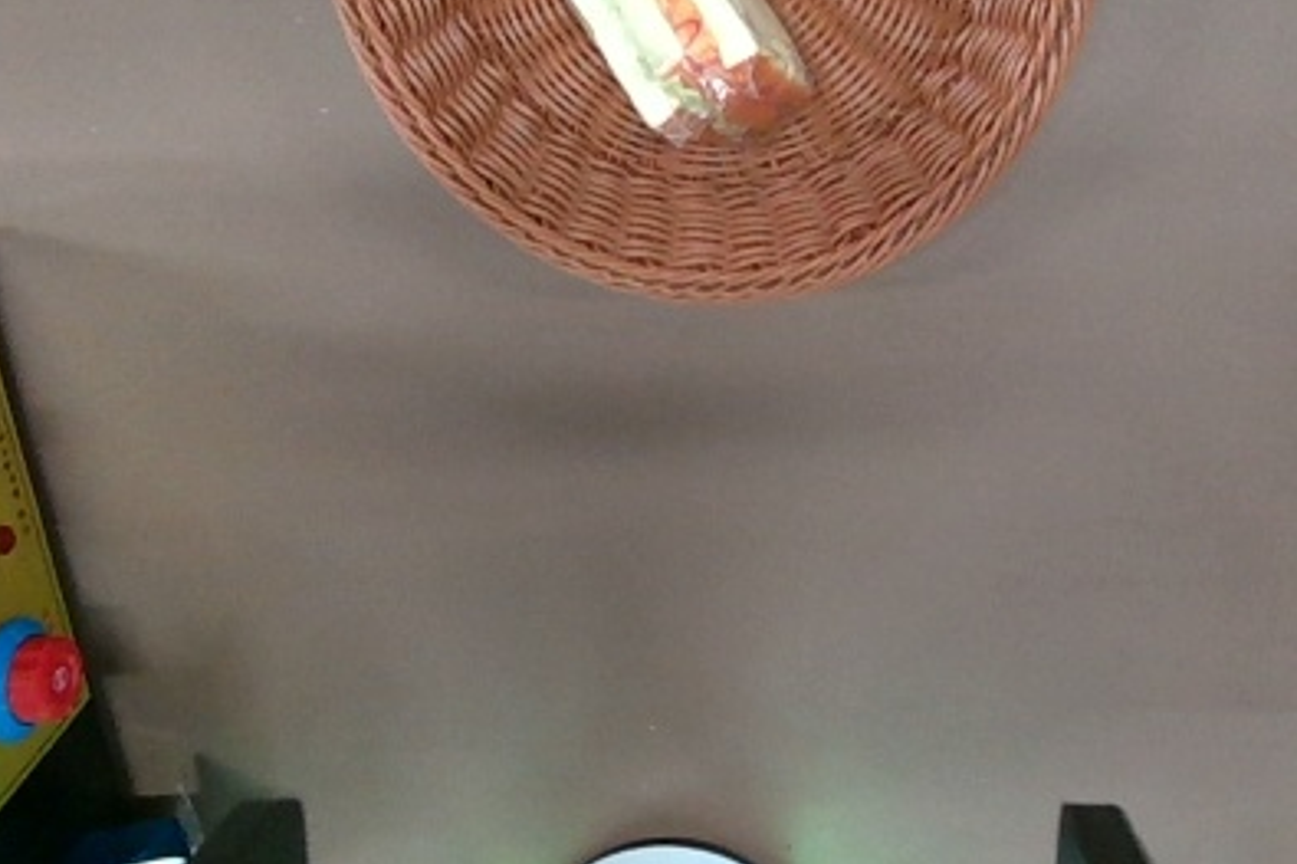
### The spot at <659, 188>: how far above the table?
Approx. 1.8 centimeters.

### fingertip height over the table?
Approx. 43.3 centimeters.

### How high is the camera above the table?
Approx. 55.9 centimeters.

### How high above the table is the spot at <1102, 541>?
Approx. 0.0 centimeters.

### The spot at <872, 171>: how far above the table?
Approx. 2.7 centimeters.

